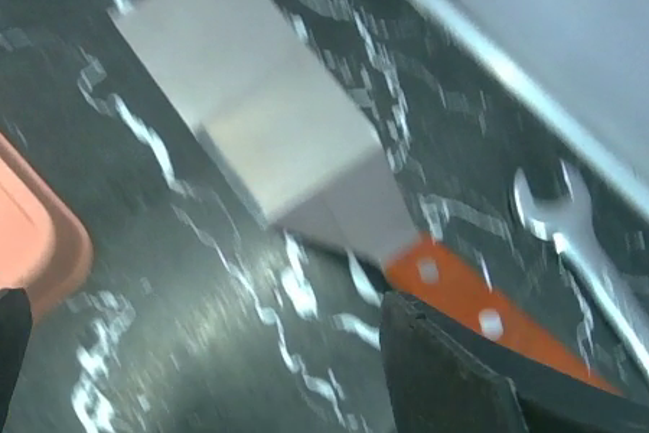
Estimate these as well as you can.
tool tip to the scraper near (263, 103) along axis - 6.2 in
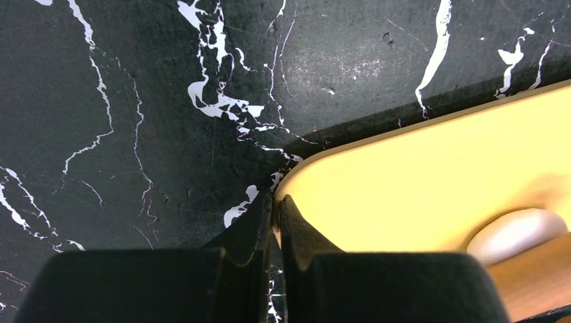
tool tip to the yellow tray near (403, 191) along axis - 0.3 in
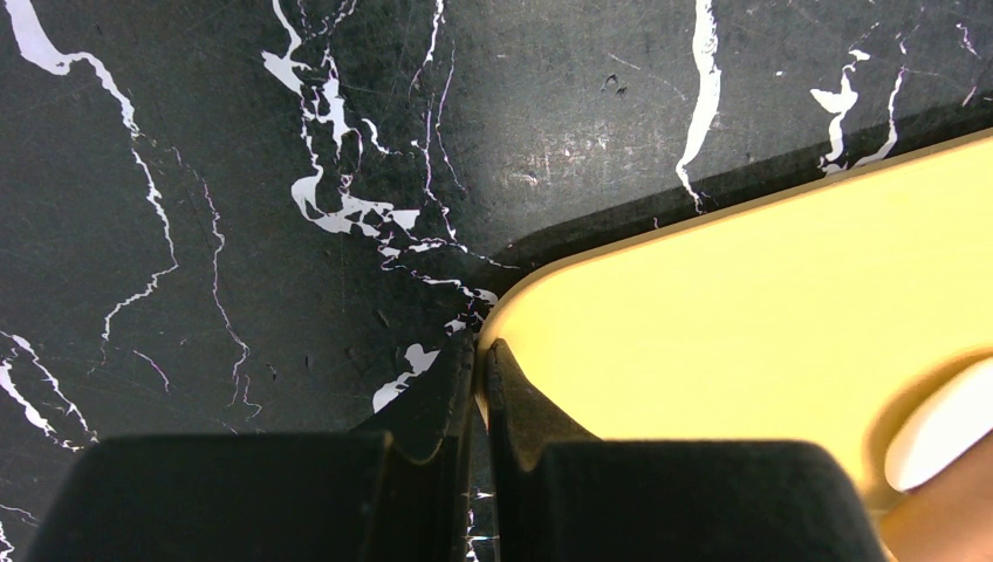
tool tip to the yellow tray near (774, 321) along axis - 0.5 in
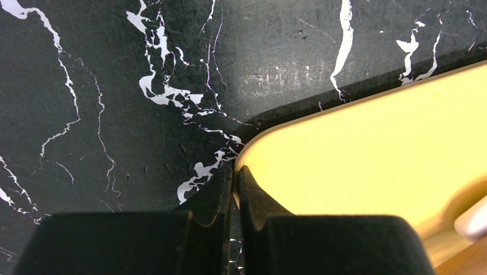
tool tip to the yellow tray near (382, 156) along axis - 0.5 in
